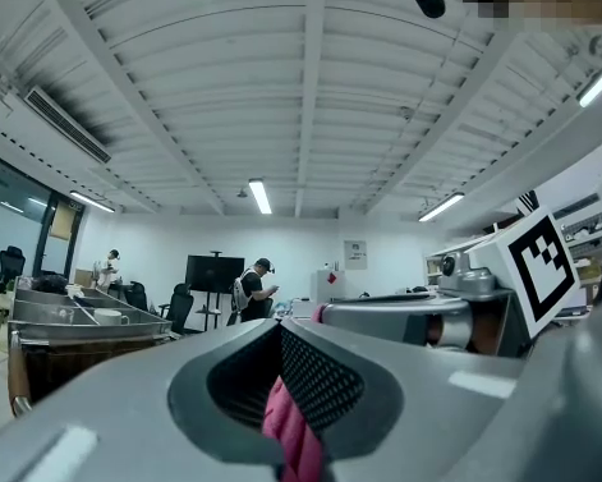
What's the depth of the spot at (225, 131) in this frame?
1: 1.03 meters
2: 3.63 meters
3: 1.94 meters

3

Which is more close to camera, the spot at (363, 78) or the spot at (266, 252)?
1: the spot at (363, 78)
2: the spot at (266, 252)

1

what depth is the spot at (191, 128) at
1: 5.69 meters
2: 1.80 meters
3: 3.20 meters

2

Depth-wise, the spot at (359, 105) or the spot at (377, 247): which comes first?
1: the spot at (359, 105)
2: the spot at (377, 247)

1

In this picture, how far from the camera is the spot at (145, 59)?
1: 1.54 meters
2: 2.59 meters
3: 0.92 meters

3

Estimate the true distance between the spot at (377, 247) and the spot at (225, 131).
1: 4.93 meters
2: 3.40 meters

2

